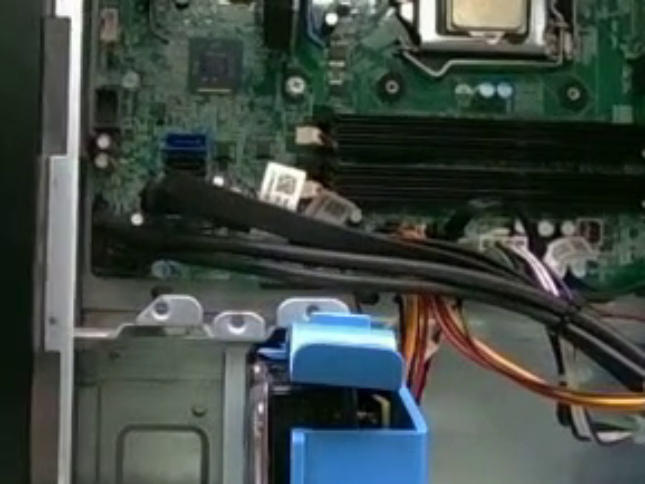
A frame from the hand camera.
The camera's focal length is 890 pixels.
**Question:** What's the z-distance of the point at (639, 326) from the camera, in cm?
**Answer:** 35.7 cm

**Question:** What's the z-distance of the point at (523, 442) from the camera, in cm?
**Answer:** 37.0 cm

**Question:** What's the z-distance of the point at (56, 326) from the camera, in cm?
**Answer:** 19.4 cm

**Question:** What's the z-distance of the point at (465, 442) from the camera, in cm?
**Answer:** 36.7 cm

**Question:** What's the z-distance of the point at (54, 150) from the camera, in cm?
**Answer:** 19.7 cm

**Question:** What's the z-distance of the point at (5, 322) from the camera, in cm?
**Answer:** 18.7 cm

